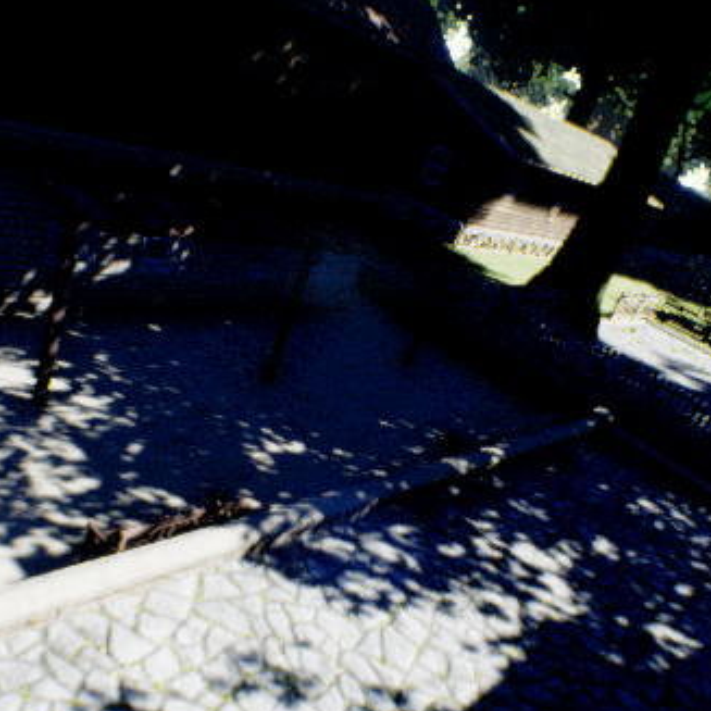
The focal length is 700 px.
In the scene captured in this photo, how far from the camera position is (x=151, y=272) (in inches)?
587

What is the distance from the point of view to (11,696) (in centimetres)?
521

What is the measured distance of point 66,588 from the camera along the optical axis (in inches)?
235

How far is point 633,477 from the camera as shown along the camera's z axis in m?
13.9

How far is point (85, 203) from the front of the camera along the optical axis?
1939 centimetres

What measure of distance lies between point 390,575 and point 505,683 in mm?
1767

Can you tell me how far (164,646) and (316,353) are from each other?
10.9 metres

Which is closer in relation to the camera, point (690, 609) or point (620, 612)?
point (620, 612)

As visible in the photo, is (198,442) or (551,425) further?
(551,425)

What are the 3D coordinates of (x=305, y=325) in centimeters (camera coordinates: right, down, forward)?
(-131, -74, 1826)

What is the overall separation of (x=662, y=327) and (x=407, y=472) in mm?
24950

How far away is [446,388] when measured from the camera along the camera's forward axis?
17.7 metres

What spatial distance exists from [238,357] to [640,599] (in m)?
9.00

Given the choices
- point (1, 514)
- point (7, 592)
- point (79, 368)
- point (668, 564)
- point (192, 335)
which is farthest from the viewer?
point (192, 335)

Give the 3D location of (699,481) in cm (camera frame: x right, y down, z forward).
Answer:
(697, 260, 1413)

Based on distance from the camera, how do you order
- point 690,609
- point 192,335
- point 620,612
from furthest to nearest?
point 192,335 > point 690,609 > point 620,612

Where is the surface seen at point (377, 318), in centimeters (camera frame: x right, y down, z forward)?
(65, -104, 2100)

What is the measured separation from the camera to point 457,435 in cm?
1413

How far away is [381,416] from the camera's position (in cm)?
1478

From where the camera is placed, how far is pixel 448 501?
34.1 ft

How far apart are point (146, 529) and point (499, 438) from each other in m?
9.71

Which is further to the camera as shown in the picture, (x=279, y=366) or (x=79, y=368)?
(x=279, y=366)

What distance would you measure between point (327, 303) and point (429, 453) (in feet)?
22.9
